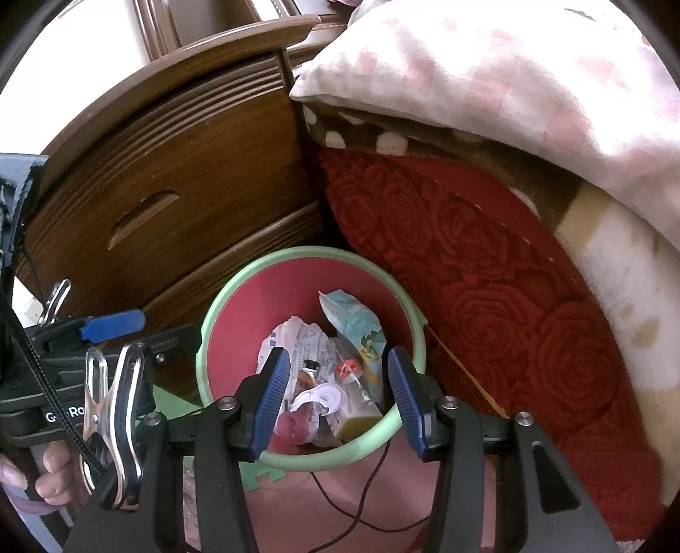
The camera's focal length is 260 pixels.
Please tell me the depth of pixel column 208, row 150 as seen from the camera. Report lengths in metres. Answer in a sentence.

That's 0.222 m.

Check: pixel column 477, row 421 nearer than 0.03 m to camera? Write 1 for yes and 0 for no.

0

Let me know the depth of pixel column 533, row 353. Report lengths in metres. Tell me briefly.

0.151 m.

Is pixel column 552, row 355 at a shallower depth than pixel column 298, row 153? Write 1 for yes and 0 for no.

1

For this image, determine the depth of pixel column 291, row 231. Report lengths in metres. Tell me briefly.

Roughly 0.358 m from the viewpoint.

